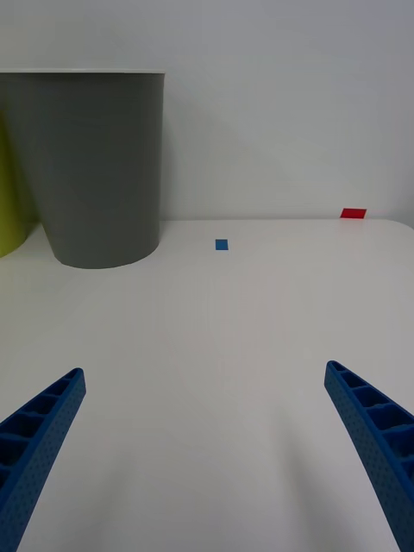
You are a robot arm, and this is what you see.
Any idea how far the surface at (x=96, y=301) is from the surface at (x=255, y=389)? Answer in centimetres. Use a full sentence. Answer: The vector from the surface at (x=96, y=301) to the surface at (x=255, y=389) has a length of 22.5 centimetres.
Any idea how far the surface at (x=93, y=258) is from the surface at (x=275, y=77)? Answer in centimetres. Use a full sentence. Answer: The vector from the surface at (x=93, y=258) to the surface at (x=275, y=77) has a length of 37.4 centimetres.
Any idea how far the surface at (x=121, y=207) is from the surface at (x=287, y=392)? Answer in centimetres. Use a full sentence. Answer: The vector from the surface at (x=121, y=207) to the surface at (x=287, y=392) has a length of 30.0 centimetres.
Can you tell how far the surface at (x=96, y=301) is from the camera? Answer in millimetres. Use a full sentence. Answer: The depth of the surface at (x=96, y=301) is 412 millimetres.
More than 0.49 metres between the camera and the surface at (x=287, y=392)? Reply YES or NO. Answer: NO
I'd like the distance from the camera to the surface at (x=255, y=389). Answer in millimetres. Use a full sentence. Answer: The distance from the camera to the surface at (x=255, y=389) is 285 millimetres.
